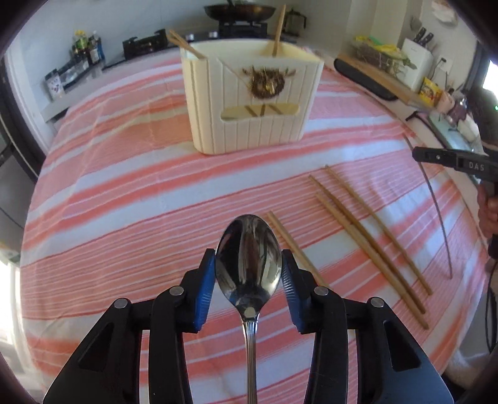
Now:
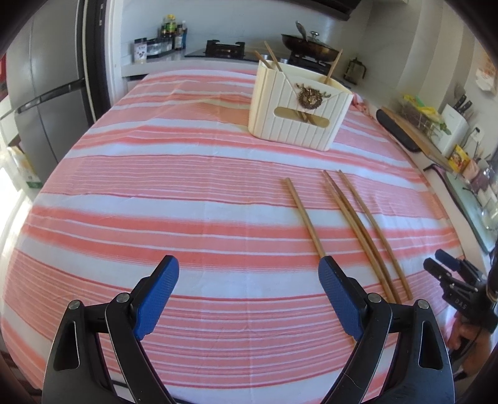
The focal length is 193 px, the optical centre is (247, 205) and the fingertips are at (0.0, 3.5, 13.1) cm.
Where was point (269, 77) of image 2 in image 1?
[198, 73]
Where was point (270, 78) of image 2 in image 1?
[201, 73]
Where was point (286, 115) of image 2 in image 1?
[239, 115]
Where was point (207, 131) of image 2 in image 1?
[144, 172]
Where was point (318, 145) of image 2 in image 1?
[290, 137]
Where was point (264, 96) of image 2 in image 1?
[200, 100]
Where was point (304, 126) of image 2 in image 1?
[266, 121]
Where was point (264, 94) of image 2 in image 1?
[199, 97]
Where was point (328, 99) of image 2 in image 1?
[292, 78]
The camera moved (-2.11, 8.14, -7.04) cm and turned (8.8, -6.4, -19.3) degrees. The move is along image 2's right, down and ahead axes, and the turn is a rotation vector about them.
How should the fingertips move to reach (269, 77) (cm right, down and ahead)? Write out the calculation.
Match in image 1: (198, 73)
Lens distortion: too large to triangulate
Depth by eye ≈ 23.2 cm
Right of the camera ≈ 3.1 cm
Down from the camera ≈ -18.6 cm
From the fingertips = (right, down, depth) - fingertips = (3.1, -18.6, 23.2) - (0.0, 3.5, 13.1) = (3.1, -22.1, 10.1) cm
Between the fingers? no
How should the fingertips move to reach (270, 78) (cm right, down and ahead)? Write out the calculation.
Match in image 1: (201, 73)
Lens distortion: too large to triangulate
Depth by eye ≈ 23.2 cm
Right of the camera ≈ 3.3 cm
Down from the camera ≈ -18.4 cm
From the fingertips = (right, down, depth) - fingertips = (3.3, -18.4, 23.2) - (0.0, 3.5, 13.1) = (3.3, -21.9, 10.1) cm
Between the fingers? no
